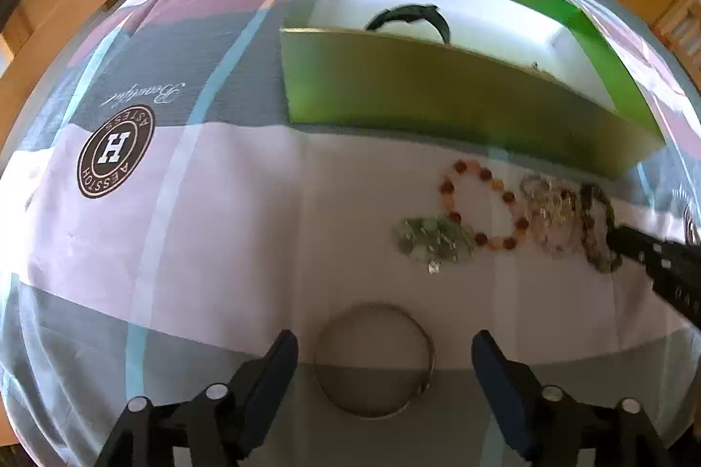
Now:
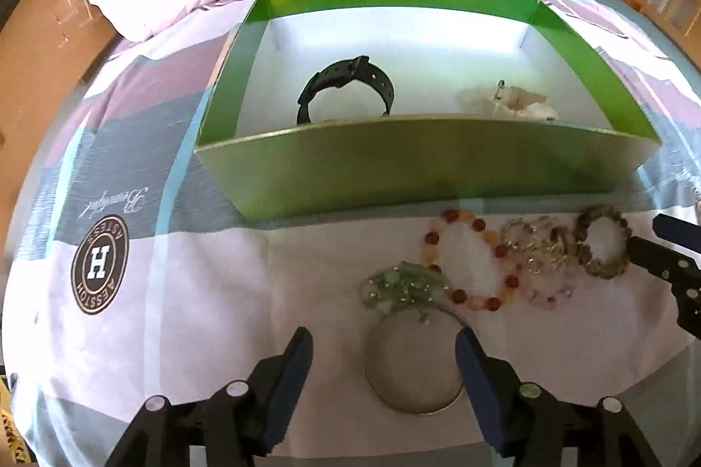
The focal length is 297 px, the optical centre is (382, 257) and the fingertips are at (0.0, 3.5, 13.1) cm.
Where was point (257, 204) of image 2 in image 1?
[312, 103]
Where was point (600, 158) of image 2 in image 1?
[609, 143]
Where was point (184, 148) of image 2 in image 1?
[233, 52]
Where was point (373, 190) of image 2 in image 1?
[418, 117]
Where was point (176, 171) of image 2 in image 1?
[221, 70]
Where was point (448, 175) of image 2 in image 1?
[481, 120]
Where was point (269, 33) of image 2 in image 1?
out of view
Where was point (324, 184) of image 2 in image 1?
[376, 99]
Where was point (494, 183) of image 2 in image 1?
[520, 138]
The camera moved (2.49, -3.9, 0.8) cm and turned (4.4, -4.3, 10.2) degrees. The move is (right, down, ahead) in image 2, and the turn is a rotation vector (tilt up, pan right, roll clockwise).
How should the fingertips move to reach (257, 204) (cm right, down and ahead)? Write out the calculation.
In image 1: (312, 103)
Lens distortion: too large to triangulate
Estimated depth: about 15.2 cm
Right of the camera: about -6.9 cm
Down from the camera: about -2.9 cm
Offset = (right, down, depth) - fingertips = (-6.9, -2.9, 15.2) - (0.0, 3.5, 13.1) = (-6.9, -6.4, 2.1) cm
Between the fingers? no
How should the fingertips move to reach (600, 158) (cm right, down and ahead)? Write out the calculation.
In image 1: (609, 143)
Lens distortion: too large to triangulate
Estimated depth: about 14.2 cm
Right of the camera: about 13.8 cm
Down from the camera: about -6.2 cm
Offset = (right, down, depth) - fingertips = (13.8, -6.2, 14.2) - (0.0, 3.5, 13.1) = (13.8, -9.7, 1.1) cm
Between the fingers? no
